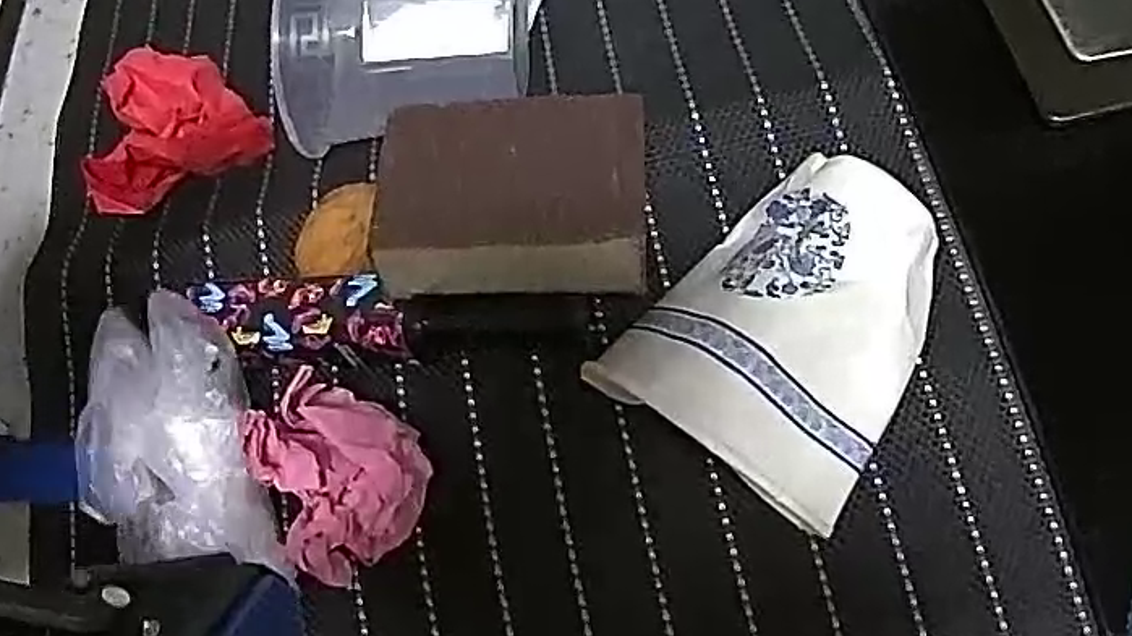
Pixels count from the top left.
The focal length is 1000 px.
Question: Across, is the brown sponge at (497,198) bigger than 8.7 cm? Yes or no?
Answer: no

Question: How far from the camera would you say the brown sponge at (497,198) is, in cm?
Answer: 24.6

